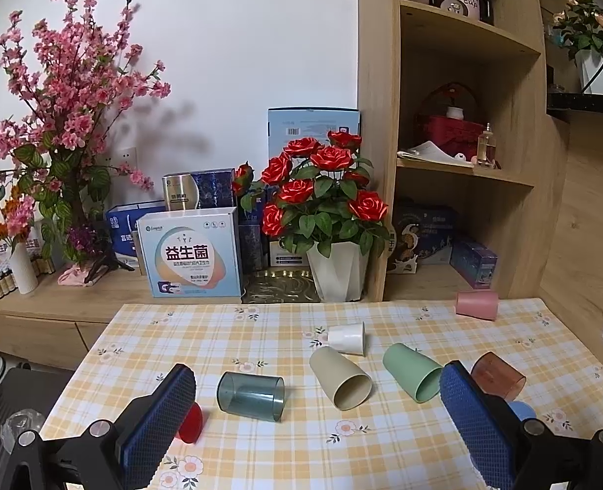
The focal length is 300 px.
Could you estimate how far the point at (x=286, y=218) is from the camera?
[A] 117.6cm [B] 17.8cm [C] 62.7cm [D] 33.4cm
[C] 62.7cm
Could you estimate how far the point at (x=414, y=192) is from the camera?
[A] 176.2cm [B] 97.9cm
[B] 97.9cm
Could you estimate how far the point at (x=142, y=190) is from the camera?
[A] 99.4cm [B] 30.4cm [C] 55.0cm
[A] 99.4cm
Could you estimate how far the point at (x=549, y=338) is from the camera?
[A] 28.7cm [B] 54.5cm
[B] 54.5cm
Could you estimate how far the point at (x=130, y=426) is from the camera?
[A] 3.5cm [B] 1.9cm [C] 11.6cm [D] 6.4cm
[D] 6.4cm
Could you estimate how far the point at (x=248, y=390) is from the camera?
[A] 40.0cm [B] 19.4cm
[A] 40.0cm
